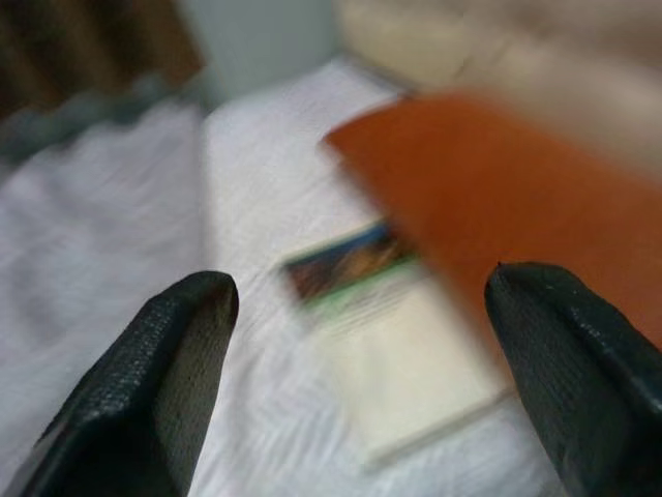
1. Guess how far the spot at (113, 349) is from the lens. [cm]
6.5 centimeters.
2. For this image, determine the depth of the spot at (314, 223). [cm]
59.2 centimeters.
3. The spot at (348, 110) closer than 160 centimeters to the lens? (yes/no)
Yes.
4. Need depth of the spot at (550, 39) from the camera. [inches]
19.4 inches.
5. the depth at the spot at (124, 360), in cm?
6.2 centimeters.
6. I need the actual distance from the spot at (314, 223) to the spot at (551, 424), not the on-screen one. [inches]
20.7 inches.
